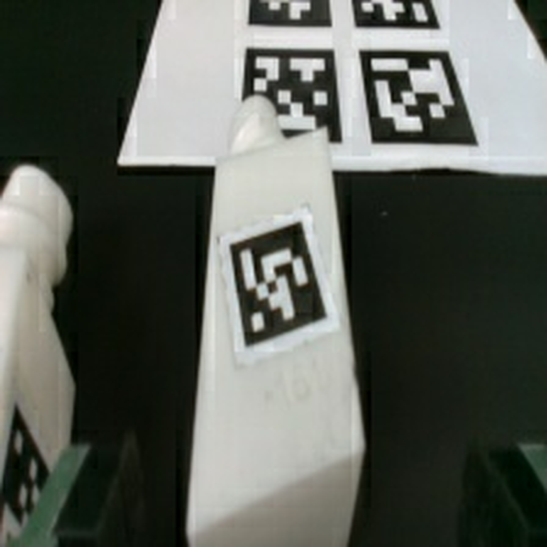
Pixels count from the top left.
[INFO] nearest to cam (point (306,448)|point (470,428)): Point (306,448)
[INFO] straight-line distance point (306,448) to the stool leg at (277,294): 2.3 cm
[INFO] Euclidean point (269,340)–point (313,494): 2.0 cm
